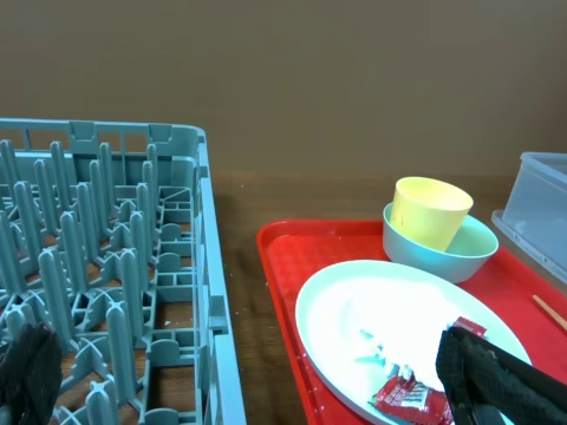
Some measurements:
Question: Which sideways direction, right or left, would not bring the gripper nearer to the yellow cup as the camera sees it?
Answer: left

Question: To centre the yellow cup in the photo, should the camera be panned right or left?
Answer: right

